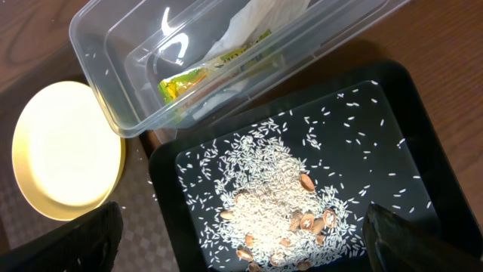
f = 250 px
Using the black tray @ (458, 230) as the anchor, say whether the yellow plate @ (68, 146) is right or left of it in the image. left
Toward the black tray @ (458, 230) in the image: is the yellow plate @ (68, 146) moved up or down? down
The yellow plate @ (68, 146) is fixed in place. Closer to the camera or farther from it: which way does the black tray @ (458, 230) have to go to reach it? farther
